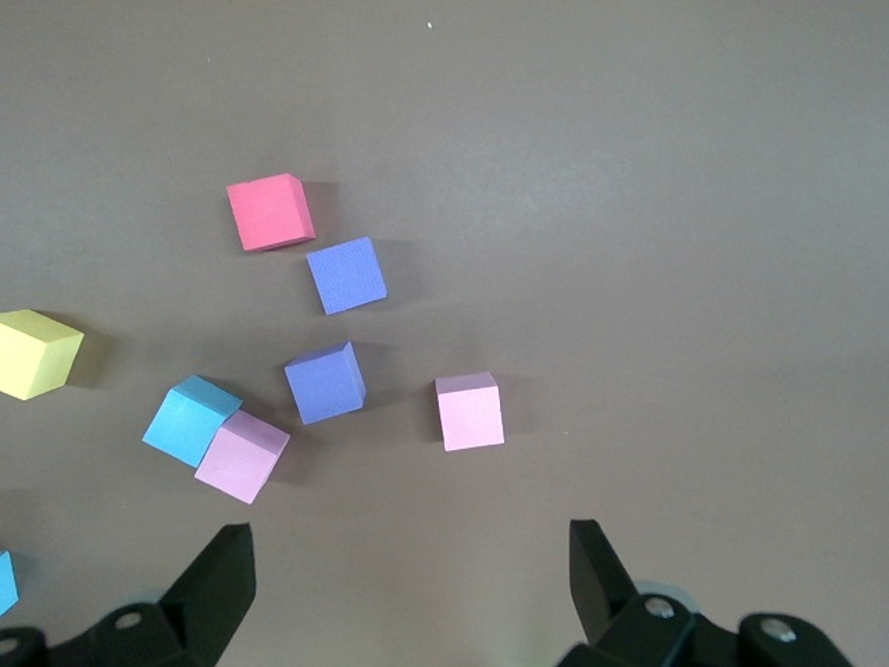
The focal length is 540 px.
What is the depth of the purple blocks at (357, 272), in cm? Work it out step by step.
Actual size ~ 6.3 cm
Opposite edges: (316, 285), (380, 265)
Size in the image = sqrt((380 - 316)**2 + (285 - 265)**2) = 67 px
Distance = focal length * actual size / size in the image = 540 * 6.3 / 67 = 50.8 cm
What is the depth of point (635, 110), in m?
0.555
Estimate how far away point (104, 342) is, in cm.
56.6
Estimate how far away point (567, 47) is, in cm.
54.1
